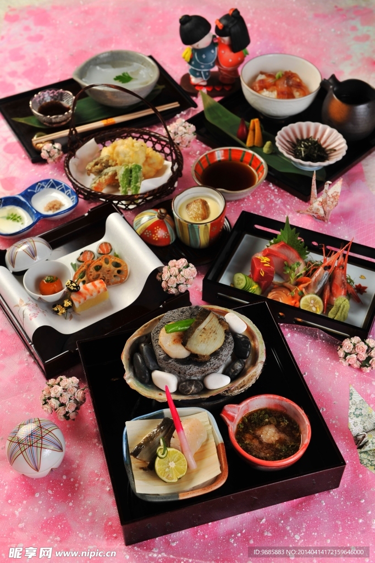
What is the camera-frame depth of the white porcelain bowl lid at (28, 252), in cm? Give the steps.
Edges: (6, 265), (49, 244)
Actual span across the view ≈ 6.4 cm
Span in pixels = √((49 - 6)² + (265 - 244)²) = 48 px
Focal length ≈ 810 px
Distance from the camera = focal length · actual span / span in pixels = 810 · 6.4 / 48 = 108.0 cm
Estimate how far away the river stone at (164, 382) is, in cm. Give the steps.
Edges: (151, 376), (177, 384)
Actual span across the view ≈ 3.2 cm
Span in pixels = √((177 - 151)² + (384 - 376)²) = 27 px
Distance from the camera = focal length · actual span / span in pixels = 810 · 3.2 / 27 = 96.0 cm
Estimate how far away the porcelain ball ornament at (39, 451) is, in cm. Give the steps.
Edges: (35, 417), (35, 478)
Actual span across the view ≈ 6.6 cm
Span in pixels = 478 - 417 = 61 px
Distance from the camera = focal length · actual span / span in pixels = 810 · 6.6 / 61 = 87.6 cm
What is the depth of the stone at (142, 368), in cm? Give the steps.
Edges: (133, 354), (147, 383)
Actual span across the view ≈ 3.8 cm
Span in pixels = √((147 - 133)² + (383 - 354)²) = 32 px
Distance from the camera = focal length · actual span / span in pixels = 810 · 3.8 / 32 = 96.2 cm
